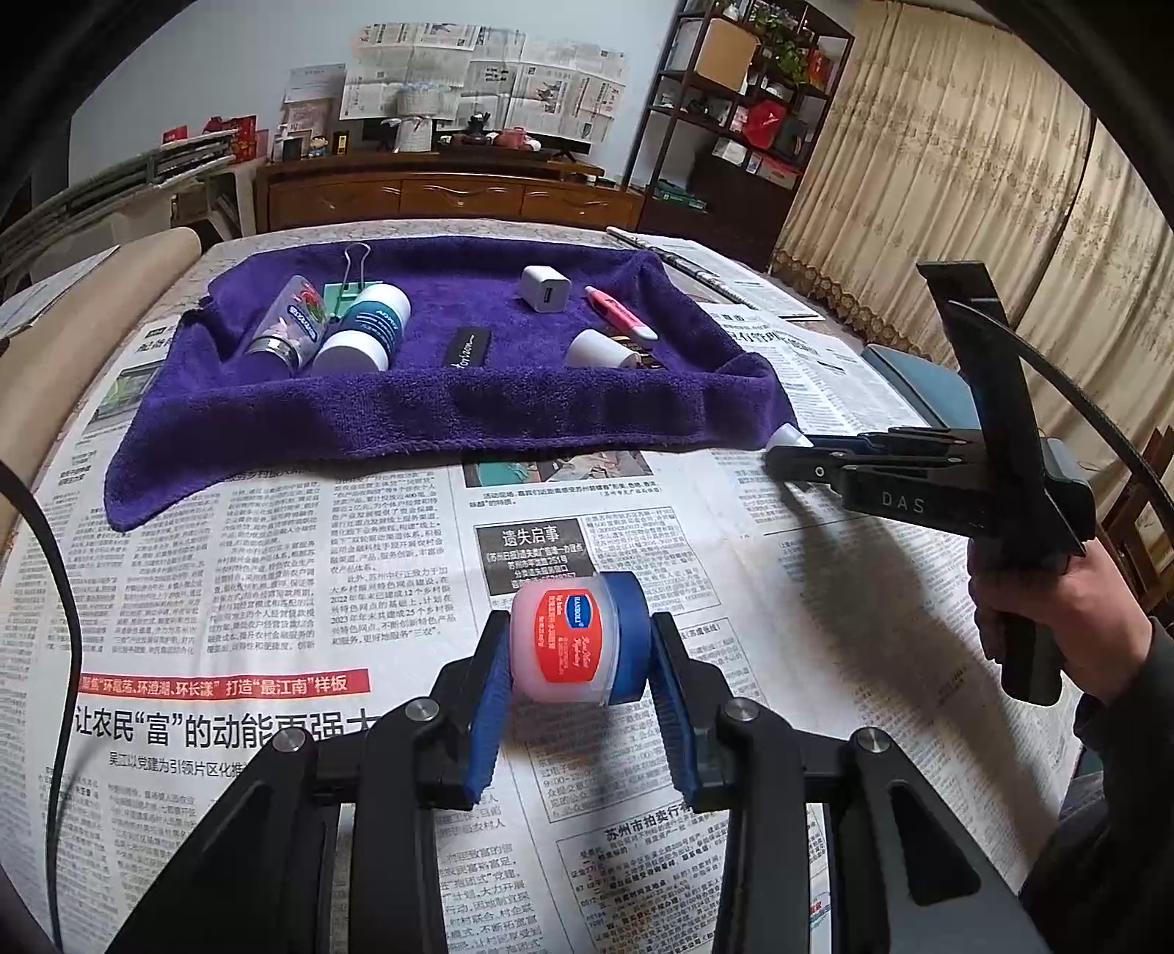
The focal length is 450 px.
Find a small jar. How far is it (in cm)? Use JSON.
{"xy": [580, 634], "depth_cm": 10.3}
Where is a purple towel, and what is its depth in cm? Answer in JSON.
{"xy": [202, 428], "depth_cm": 13.6}
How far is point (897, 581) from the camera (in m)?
0.207
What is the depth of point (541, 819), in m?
0.107
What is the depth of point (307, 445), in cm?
15.9
